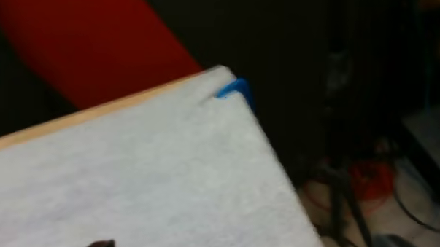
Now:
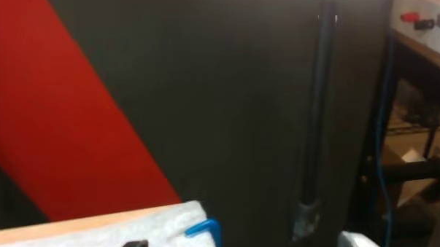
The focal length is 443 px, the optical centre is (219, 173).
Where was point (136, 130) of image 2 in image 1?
[153, 11]
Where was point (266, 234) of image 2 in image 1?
[300, 101]
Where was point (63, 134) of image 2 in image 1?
[84, 28]
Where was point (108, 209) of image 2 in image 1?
hidden
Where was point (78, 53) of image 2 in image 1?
out of view
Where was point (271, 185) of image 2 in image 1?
[298, 48]
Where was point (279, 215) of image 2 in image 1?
[310, 79]
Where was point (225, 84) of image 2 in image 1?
out of view
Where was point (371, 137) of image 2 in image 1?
out of view
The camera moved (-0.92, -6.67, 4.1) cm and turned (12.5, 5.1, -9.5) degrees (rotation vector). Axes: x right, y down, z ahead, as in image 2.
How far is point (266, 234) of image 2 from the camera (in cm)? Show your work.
In image 1: (300, 101)
Lens distortion: small
With the camera's turn undone = (300, 101) rotated by (-12.5, -5.1, 9.5) degrees = (262, 209)
Parallax in y = 209 - 234 = -25 px
Pixels from centre = 209 - 173 = 36 px
Depth = (focal length * move down - pixels from centre * move ahead) / parallax = (443 * (-6.67) - 36 * 4.1) / (-25) = (-2954.81 - 147.6) / (-25) = -3102.41 / (-25) = 124.1 cm
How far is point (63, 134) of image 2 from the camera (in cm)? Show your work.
In image 1: (84, 28)
Lens distortion: small
With the camera's turn undone = (84, 28) rotated by (-12.5, -5.1, 9.5) degrees = (66, 104)
Parallax in y = 104 - 134 = -30 px
Pixels from centre = 104 - 173 = -69 px
Depth = (focal length * move down - pixels from centre * move ahead) / parallax = (443 * (-6.67) - (-69) * 4.1) / (-30) = (-2954.81 - (-282.9)) / (-30) = -2671.91 / (-30) = 89.1 cm
